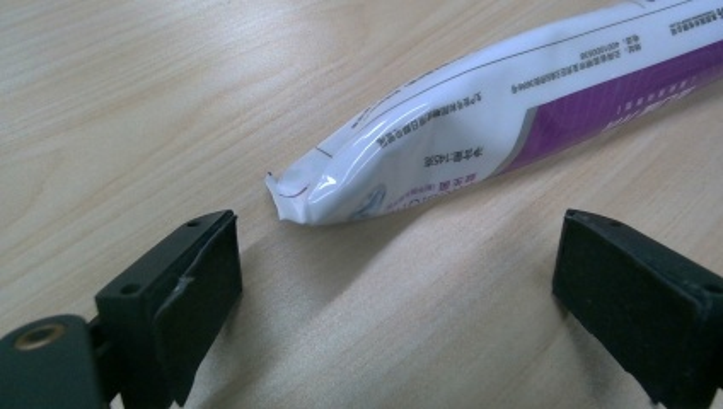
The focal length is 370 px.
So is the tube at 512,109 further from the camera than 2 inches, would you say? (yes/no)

yes

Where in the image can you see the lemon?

no lemon in this image

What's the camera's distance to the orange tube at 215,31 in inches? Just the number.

no orange tube in this image

